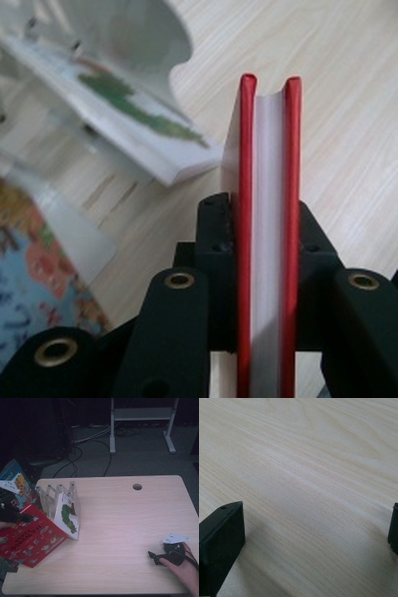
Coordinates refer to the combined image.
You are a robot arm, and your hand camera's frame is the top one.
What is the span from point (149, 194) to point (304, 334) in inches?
11.86

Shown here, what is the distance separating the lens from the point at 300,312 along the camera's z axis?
0.262 feet

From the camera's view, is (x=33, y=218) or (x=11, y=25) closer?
(x=11, y=25)

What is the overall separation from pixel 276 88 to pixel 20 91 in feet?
0.91

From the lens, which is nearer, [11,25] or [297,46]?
[11,25]

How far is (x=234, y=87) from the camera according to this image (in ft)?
1.31

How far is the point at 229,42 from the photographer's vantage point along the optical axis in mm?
413

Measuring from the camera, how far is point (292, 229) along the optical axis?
0.256ft

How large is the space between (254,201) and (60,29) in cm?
33.1

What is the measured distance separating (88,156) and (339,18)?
0.33m

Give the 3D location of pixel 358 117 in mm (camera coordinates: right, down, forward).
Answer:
(179, -91, 392)

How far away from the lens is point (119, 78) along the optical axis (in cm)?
37.2

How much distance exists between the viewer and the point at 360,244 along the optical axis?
358mm

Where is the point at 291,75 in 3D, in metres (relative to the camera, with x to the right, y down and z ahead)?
(0.105, -0.140, 0.404)

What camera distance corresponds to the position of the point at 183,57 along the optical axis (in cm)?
27.8

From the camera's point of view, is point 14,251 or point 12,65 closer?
point 14,251

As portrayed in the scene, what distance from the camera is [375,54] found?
0.41m
